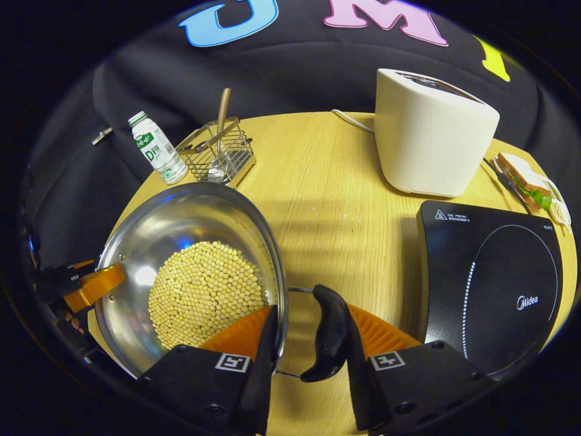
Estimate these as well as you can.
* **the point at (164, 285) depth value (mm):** 196
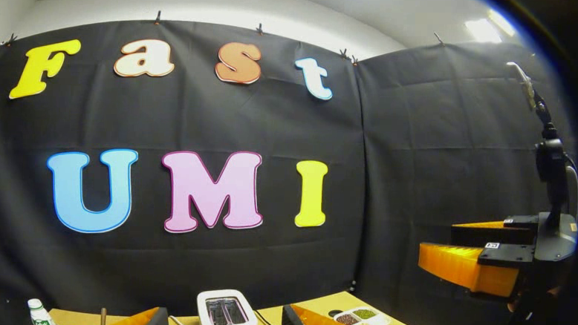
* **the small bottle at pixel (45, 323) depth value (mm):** 183
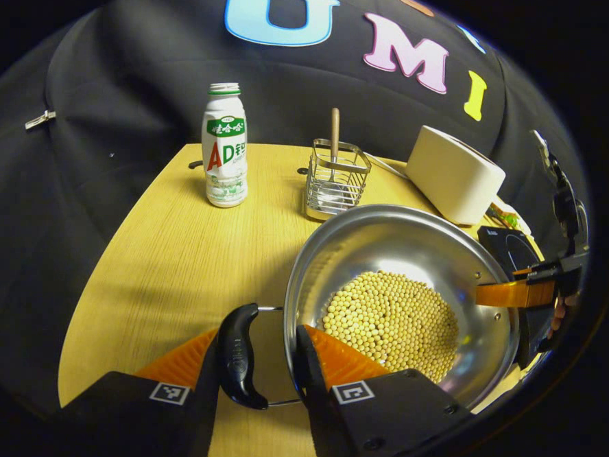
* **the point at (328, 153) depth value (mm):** 342
